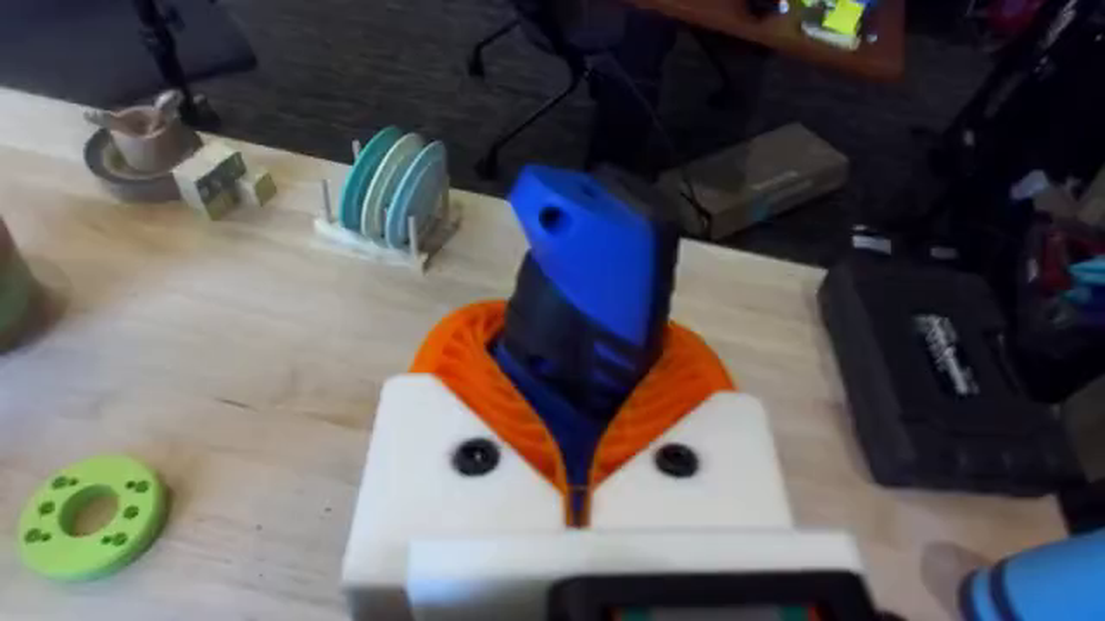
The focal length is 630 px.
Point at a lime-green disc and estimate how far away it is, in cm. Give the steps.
Position in the image: (66, 554)
Opposite edges: (92, 457), (92, 578)
Apparent size = 578 - 457 = 121 px
True size ≈ 8.9 cm
Distance from the camera = focal length * true size / apparent size = 630 * 8.9 / 121 = 46.3 cm
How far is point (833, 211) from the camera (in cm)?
219.3
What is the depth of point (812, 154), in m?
2.170
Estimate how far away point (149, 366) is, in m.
0.552
